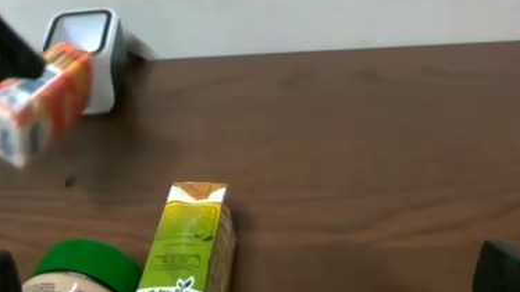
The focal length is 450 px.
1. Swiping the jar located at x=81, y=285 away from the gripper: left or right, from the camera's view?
Left.
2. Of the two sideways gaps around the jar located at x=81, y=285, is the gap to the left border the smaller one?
Yes.
